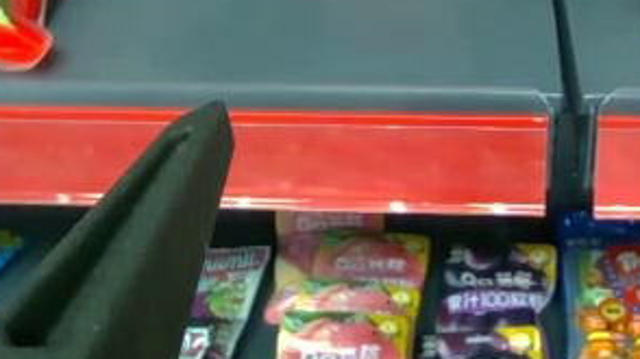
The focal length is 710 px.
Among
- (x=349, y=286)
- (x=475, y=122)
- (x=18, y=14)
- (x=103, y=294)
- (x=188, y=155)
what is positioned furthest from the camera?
(x=349, y=286)

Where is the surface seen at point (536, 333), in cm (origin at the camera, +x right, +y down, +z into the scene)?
(19.3, 13.8, 61.7)

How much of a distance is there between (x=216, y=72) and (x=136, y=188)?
162mm

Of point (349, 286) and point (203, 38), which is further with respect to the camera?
point (349, 286)

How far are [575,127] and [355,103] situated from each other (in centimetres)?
7.9

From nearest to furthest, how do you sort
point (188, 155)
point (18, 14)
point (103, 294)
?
point (103, 294), point (188, 155), point (18, 14)

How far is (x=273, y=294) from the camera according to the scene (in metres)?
0.68

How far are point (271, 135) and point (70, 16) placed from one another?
4.47 inches

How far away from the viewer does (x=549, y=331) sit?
624 millimetres

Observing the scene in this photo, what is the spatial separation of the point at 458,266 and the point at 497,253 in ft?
0.13

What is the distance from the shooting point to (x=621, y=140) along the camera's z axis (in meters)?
0.24

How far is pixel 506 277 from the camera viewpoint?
65.7cm

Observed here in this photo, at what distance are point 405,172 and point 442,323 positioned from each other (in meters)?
0.44

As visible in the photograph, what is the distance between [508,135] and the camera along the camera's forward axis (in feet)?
0.75

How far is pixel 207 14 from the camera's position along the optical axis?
0.30 meters

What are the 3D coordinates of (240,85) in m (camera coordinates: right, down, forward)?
(-0.025, -0.032, 0.249)

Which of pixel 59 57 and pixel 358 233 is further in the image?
pixel 358 233

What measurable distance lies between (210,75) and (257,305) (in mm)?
440

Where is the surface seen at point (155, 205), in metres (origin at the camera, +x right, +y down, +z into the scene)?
(-0.022, 0.003, 0.103)

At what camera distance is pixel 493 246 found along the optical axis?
0.68m

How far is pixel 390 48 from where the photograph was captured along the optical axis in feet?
0.88

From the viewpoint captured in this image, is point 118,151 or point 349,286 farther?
point 349,286

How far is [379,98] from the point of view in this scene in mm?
242
